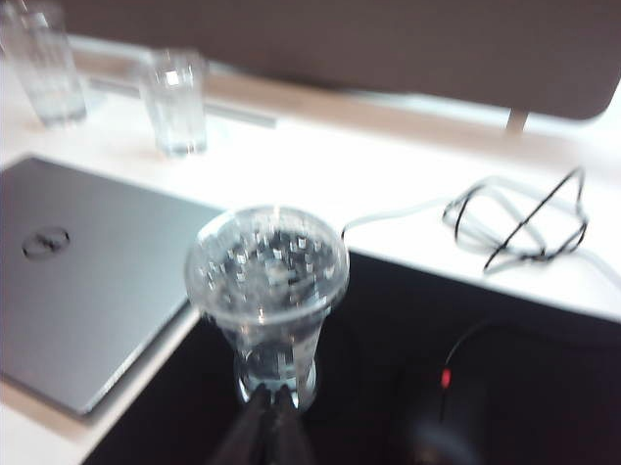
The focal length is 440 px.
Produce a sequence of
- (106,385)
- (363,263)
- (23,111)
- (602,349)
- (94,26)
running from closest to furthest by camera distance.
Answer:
(106,385)
(602,349)
(363,263)
(23,111)
(94,26)

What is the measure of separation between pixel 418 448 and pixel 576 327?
0.19m

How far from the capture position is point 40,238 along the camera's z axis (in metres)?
0.44

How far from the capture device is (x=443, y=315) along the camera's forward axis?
37.5 centimetres

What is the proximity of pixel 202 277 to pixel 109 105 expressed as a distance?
580mm

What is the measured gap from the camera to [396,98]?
72.1 centimetres

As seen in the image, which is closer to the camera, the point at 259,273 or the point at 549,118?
the point at 259,273

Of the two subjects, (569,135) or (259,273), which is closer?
(259,273)

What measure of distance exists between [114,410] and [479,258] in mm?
339

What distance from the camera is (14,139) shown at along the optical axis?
2.072 feet

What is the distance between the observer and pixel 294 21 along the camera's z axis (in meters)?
0.68

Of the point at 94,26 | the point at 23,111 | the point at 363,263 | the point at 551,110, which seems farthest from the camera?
the point at 94,26

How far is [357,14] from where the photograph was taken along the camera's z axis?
0.63 m

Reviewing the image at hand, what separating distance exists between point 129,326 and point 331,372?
16.1 centimetres

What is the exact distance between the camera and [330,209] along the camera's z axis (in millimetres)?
496

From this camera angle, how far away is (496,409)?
12.23 inches

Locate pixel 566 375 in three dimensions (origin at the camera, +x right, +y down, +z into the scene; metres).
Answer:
(0.191, 0.106, 0.331)

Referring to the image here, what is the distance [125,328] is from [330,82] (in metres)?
0.52

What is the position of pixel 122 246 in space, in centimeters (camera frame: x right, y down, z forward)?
(-17.7, 1.3, 42.6)

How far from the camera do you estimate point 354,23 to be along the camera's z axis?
0.64m

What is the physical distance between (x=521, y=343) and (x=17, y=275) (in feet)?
1.42

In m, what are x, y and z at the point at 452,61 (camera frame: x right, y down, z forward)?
(0.194, -0.235, 0.610)

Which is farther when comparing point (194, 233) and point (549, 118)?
point (549, 118)
